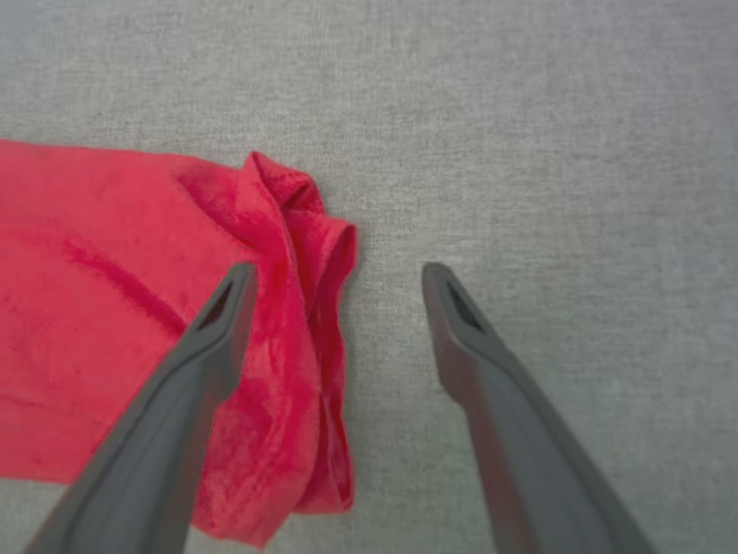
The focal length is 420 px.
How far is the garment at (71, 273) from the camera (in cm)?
16.9
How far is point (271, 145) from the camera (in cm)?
16.3
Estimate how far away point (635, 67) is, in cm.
14.6
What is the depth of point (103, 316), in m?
0.161
